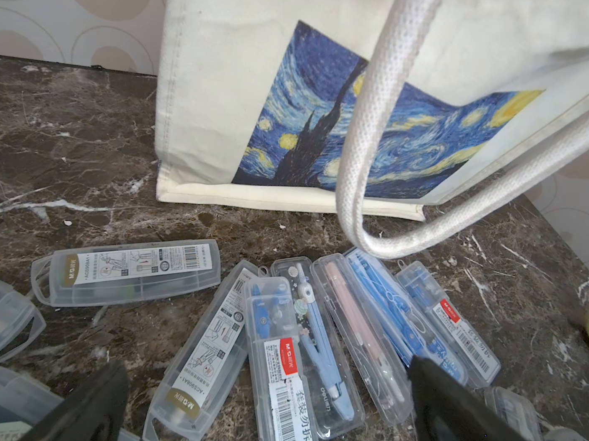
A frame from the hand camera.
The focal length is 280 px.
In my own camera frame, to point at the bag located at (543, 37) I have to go up.
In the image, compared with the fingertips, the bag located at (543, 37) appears higher.
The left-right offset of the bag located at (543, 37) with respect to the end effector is 14.4 cm right.
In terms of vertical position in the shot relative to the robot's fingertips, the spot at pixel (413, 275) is further up.
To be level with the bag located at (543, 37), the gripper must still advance 10.7 cm.
